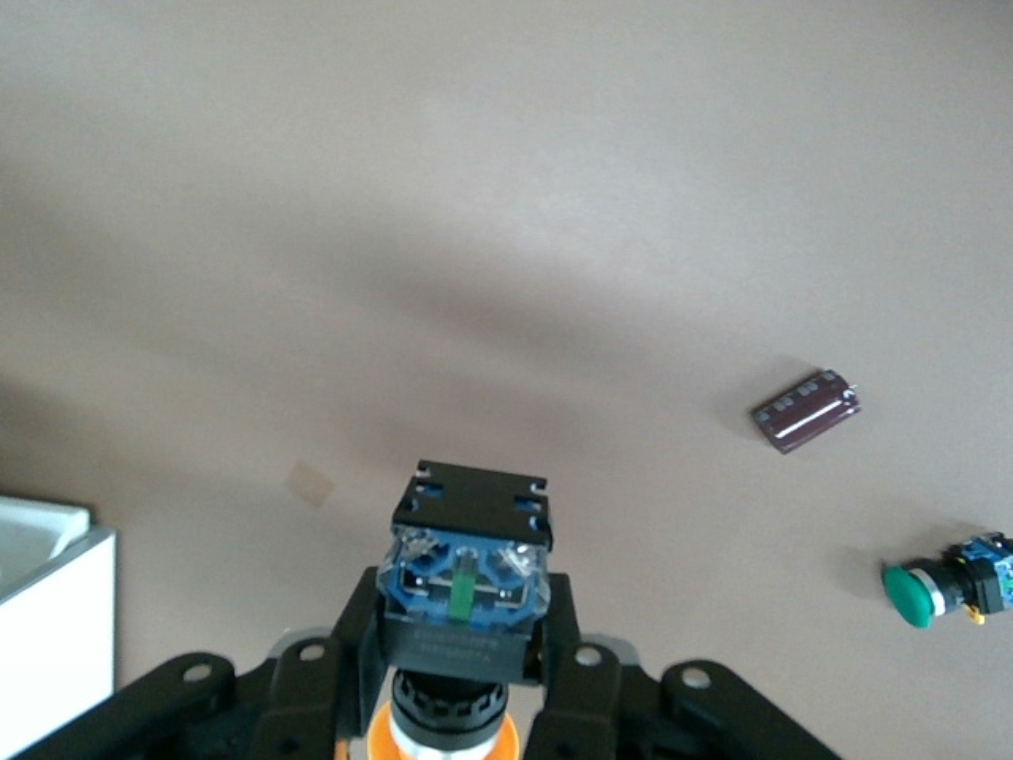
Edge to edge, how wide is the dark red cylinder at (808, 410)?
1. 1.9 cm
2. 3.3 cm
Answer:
2
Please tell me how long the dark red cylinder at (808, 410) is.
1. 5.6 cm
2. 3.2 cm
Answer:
1
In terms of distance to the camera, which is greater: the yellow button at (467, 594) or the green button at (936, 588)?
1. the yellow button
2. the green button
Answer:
2
